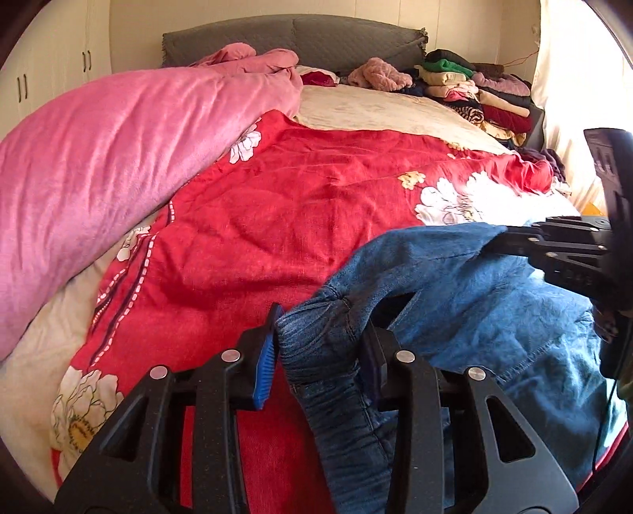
- From the viewpoint of this shot, is the blue denim pants at 467,316 under 64 mm away?
a) Yes b) No
- b
- From the viewpoint of this shot, is the red floral blanket at 297,206 under 400 mm away?
a) Yes b) No
- a
- From the viewpoint of this shot, is the point at 395,181 under 650 mm away?
a) Yes b) No
- a
- From the viewpoint of this shot, is the point at 215,220 under 100 mm away?
a) Yes b) No
- b
- From the viewpoint of this shot, is the point at 245,61 under 540 mm away?
a) Yes b) No
- b
